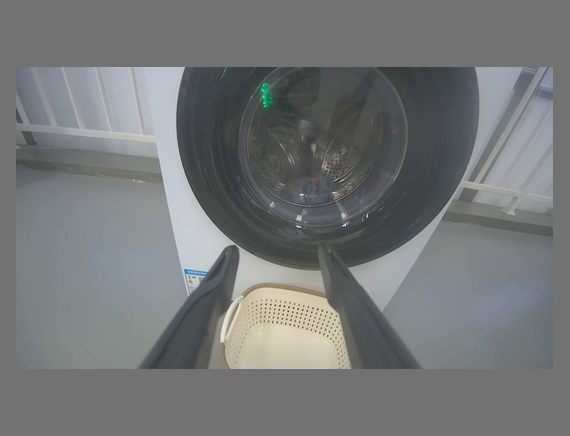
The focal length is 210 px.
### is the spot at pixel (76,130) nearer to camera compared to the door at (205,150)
no

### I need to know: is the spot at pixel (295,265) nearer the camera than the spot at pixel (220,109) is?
no

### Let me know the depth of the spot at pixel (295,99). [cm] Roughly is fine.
approximately 34 centimetres

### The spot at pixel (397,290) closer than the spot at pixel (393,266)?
no

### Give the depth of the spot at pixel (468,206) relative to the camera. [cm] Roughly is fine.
approximately 130 centimetres

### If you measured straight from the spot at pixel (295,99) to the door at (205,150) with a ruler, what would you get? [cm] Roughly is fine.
approximately 17 centimetres

